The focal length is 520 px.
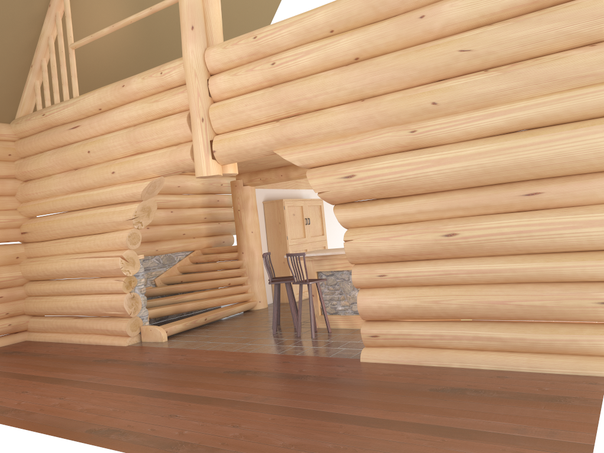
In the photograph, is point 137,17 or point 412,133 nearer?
point 412,133

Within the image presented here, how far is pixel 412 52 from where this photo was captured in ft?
19.5

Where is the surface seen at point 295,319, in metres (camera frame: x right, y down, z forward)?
(-0.11, 1.53, 8.61)

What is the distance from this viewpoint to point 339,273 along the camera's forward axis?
8.58 meters

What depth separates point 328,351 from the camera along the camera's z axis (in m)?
7.07

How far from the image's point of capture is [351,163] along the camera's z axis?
6482 millimetres

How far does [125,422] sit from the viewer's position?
16.6 ft

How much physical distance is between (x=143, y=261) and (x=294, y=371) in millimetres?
5767

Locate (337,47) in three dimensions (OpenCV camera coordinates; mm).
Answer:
(437, -2228, 6510)

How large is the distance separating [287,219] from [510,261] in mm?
7117

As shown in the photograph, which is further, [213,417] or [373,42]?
[373,42]

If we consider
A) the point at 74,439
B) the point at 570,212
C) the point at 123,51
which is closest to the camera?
the point at 74,439

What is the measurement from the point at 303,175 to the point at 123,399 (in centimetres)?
616

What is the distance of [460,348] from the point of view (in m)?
5.82

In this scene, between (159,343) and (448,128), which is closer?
(448,128)

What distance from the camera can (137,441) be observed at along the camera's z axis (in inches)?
178

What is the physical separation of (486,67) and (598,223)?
78.3 inches

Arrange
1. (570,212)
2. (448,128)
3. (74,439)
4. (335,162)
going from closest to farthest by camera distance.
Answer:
(74,439) < (570,212) < (448,128) < (335,162)

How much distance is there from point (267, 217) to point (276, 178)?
4.78 feet

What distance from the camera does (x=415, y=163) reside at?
592cm

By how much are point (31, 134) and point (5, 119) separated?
0.64 meters

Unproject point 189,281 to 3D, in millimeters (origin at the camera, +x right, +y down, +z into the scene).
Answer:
(-2460, 1207, 11450)

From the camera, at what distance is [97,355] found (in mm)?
8307
